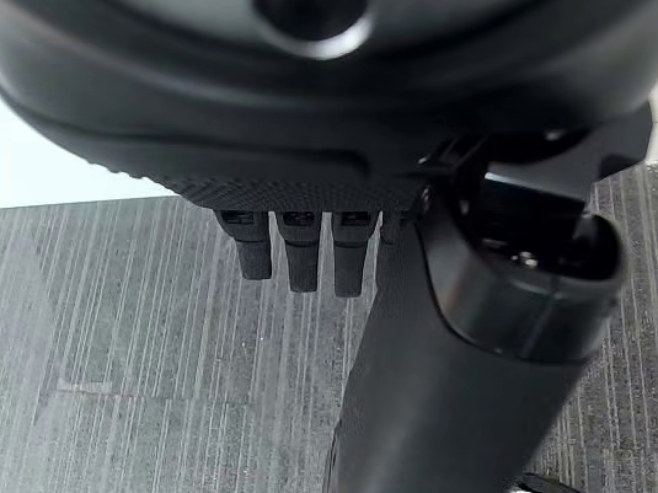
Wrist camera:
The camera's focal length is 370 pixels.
depth of the spot at column 137, row 319
Answer in centimeters. Answer: 63.9 centimetres
Which one is closer to the lens, the spot at column 384, row 300 or the spot at column 186, row 225, in this image? Answer: The spot at column 384, row 300
Is the spot at column 223, row 352 farther from the camera than the spot at column 373, row 181, or is it the other way around? Answer: The spot at column 223, row 352
What distance separates the spot at column 381, row 424 from the camera in centimeters? Answer: 7.1 centimetres
What depth would a depth sensor at the camera report for the spot at column 215, row 357 in centimeters? Answer: 59.4 centimetres
Measure the spot at column 373, row 181 to the spot at column 137, row 319, straight line. Answer in centimeters. Answer: 67.7 centimetres
Checking: how far is the spot at column 384, row 300 from the spot at column 186, row 225 in centimeters? Answer: 65.1 centimetres
